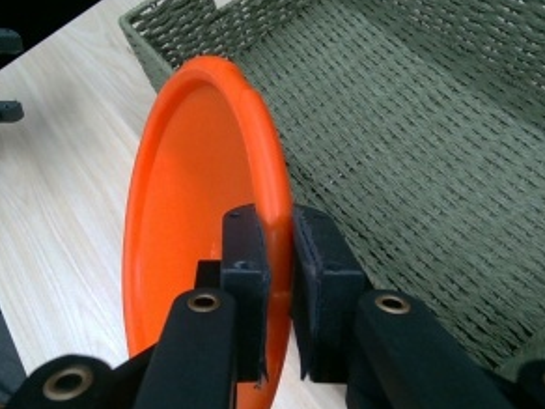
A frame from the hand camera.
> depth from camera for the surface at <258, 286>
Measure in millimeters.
76mm.
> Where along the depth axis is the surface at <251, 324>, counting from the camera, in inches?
3.0in.
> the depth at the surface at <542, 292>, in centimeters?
31.2cm.
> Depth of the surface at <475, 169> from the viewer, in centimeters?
36.0cm.
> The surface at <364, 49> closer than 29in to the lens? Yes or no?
Yes.
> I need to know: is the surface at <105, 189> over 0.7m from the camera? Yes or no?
No.
